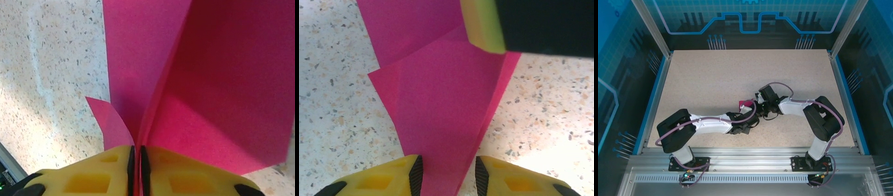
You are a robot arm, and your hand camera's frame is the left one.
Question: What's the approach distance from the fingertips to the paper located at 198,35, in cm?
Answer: roughly 2.5 centimetres

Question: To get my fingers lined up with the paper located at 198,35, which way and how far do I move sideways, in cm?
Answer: 2.3 centimetres to the right

